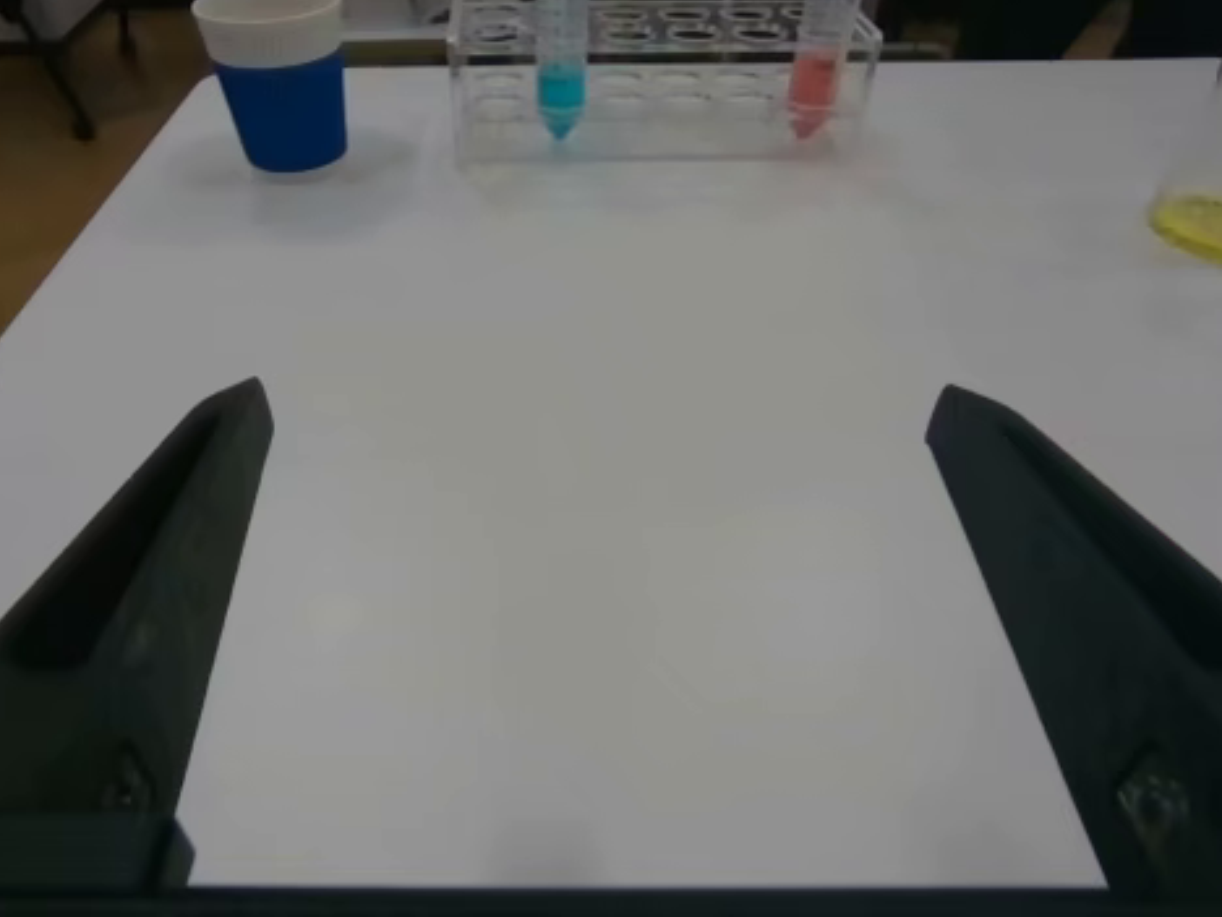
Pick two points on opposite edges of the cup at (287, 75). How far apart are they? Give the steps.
Physical size ≈ 6.2 cm
Opposite edges: (220, 78), (340, 73)
Size in pixels = √((340 - 220)² + (78 - 73)²) = 120 px
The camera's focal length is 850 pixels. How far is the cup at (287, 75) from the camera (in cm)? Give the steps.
Distance = focal length × physical size / size in pixels = 850 × 6.2 / 120 = 43.9 cm
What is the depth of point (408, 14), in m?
1.98
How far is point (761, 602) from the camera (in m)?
0.27
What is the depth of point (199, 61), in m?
2.64
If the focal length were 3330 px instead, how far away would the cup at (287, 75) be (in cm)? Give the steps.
Distance = focal length × physical size / size in pixels = 3330 × 6.2 / 120 = 172.1 cm
